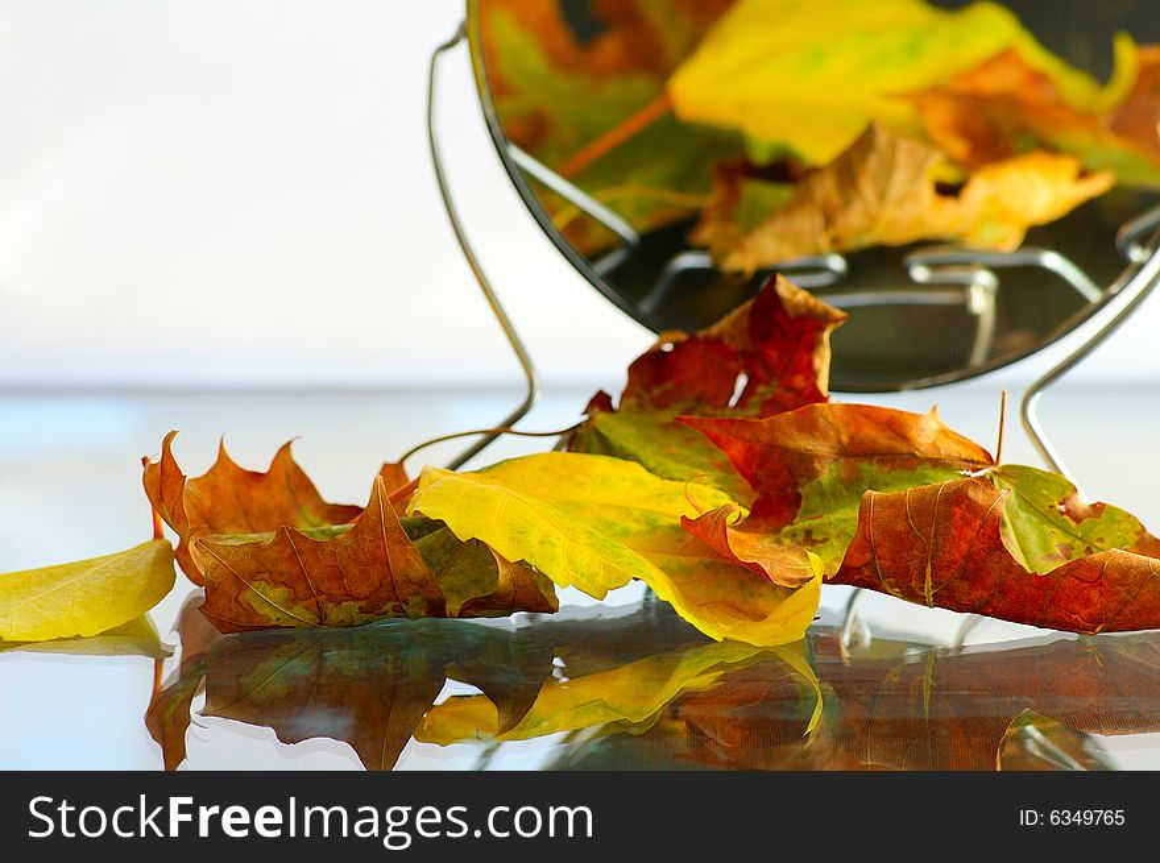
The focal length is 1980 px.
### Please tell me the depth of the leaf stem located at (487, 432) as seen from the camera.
roughly 39.0cm

